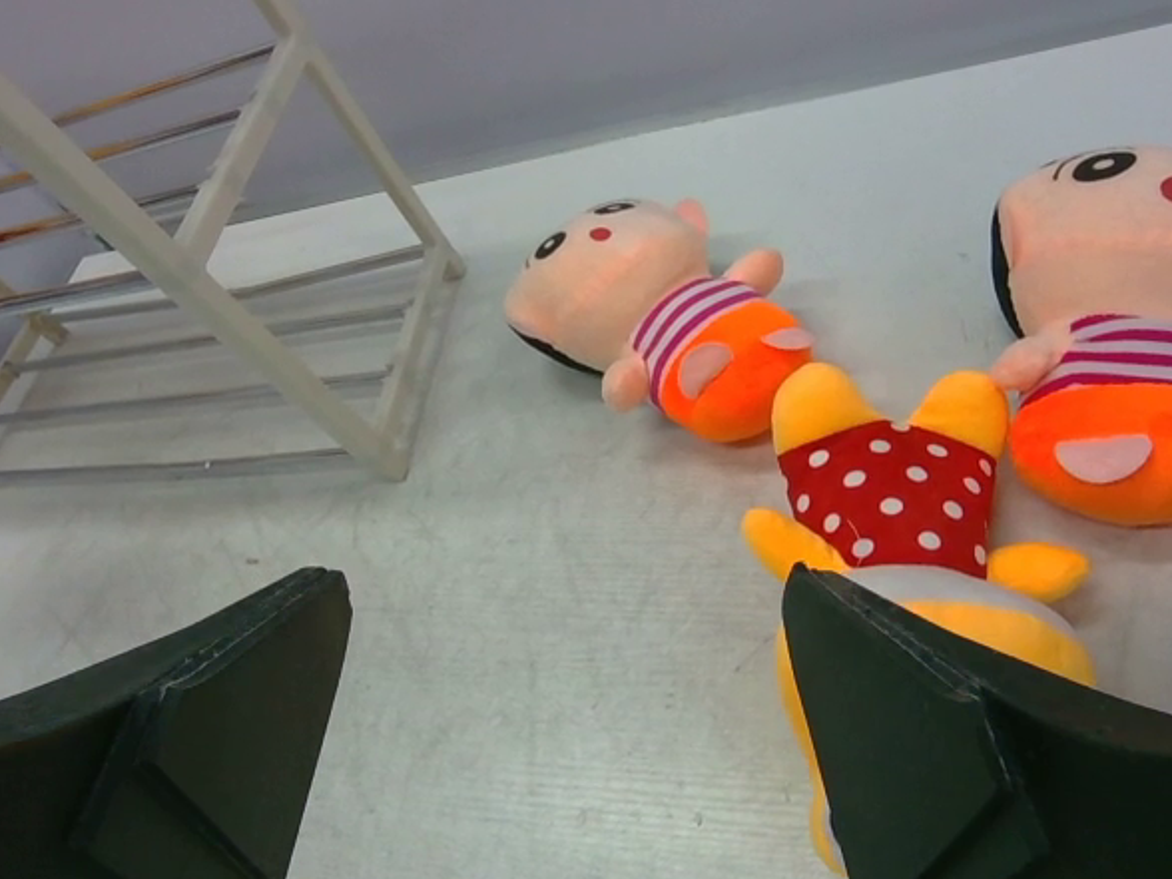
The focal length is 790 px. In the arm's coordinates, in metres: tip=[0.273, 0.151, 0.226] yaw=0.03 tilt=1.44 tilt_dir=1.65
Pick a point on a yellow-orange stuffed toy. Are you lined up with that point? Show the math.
Yellow-orange stuffed toy: pixel (891, 499)
Going straight down, the gripper lands at: (764, 787)
Error right in the picture ≈ 0.073 m
Error up in the picture ≈ 0.093 m
Picture right, in the arm's axes = (cos(yaw), sin(yaw)) = (cos(0.03), sin(0.03)) = (1.000, 0.030)
Picture up, in the arm's axes = (-sin(yaw), cos(yaw)) = (-0.030, 1.000)
Move = error right × picture right + error up × picture up = 0.073 × (1.000, 0.030) + 0.093 × (-0.030, 1.000) = (0.070, 0.095) m
Target = tip + move = (0.273, 0.151) + (0.070, 0.095) = (0.343, 0.246) m
Length of the move = √(0.070² + 0.095²) = 0.118 m
Lined up (within 0.02 m)? 0.118 ≥ 0.02, so no
